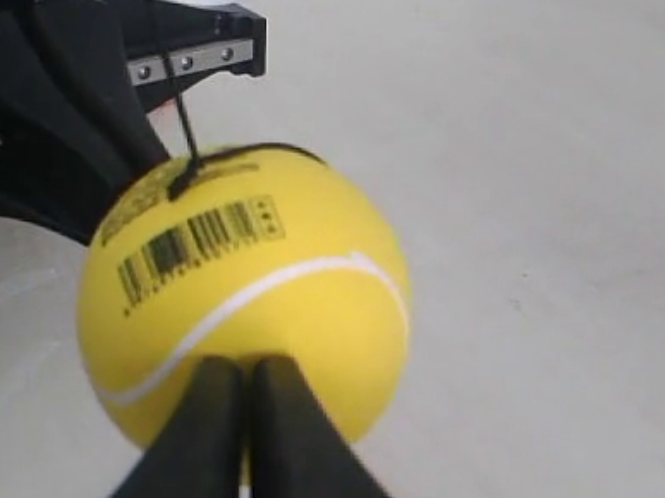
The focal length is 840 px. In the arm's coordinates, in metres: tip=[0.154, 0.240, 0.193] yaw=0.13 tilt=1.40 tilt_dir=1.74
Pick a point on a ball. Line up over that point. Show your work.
Ball: pixel (244, 291)
Spot straight below the gripper: (251, 415)
Gap right in the image ≈ 0.003 m
Gap up in the image ≈ 0.004 m
Image right, in the arm's axes = (cos(yaw), sin(yaw)) = (cos(0.13), sin(0.13)) = (0.992, 0.130)
Image up, in the arm's axes = (-sin(yaw), cos(yaw)) = (-0.130, 0.992)
Move = gap right * image right + gap up * image up = 0.003 * (0.992, 0.130) + 0.004 * (-0.130, 0.992) = (0.002, 0.004) m
Target = tip + move = (0.154, 0.240) + (0.002, 0.004) = (0.156, 0.244) m
Distance to move = sqrt(0.002^2 + 0.004^2) = 0.004 m
Lined up before moving (within 0.02 m)? 0.004 < 0.02, so yes
